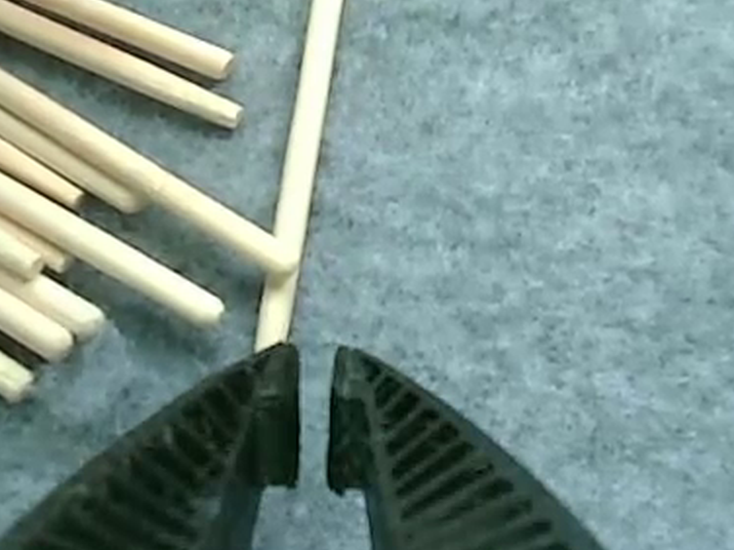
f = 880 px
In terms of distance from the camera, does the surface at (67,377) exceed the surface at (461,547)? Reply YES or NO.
YES
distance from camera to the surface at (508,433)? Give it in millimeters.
150mm
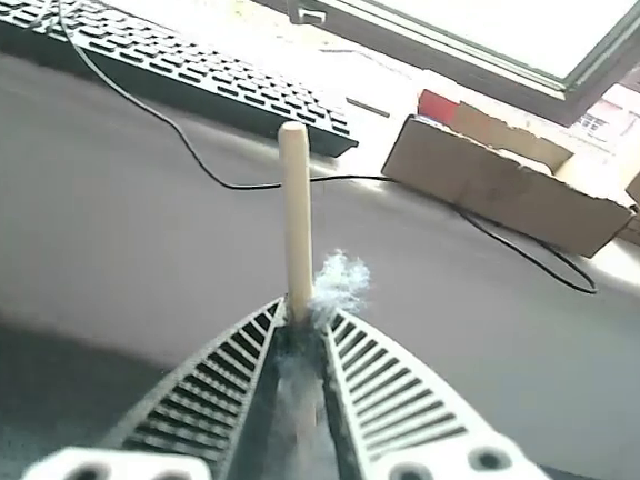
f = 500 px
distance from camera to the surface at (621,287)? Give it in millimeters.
411mm
